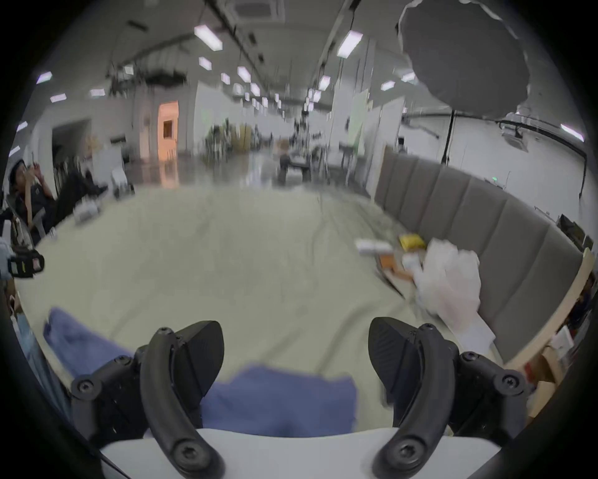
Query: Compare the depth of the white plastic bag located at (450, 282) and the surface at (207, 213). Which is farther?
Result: The surface at (207, 213)
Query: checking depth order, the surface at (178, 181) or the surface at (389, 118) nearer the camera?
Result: The surface at (389, 118)
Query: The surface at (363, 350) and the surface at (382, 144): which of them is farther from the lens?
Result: The surface at (382, 144)
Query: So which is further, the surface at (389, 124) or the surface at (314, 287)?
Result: The surface at (389, 124)
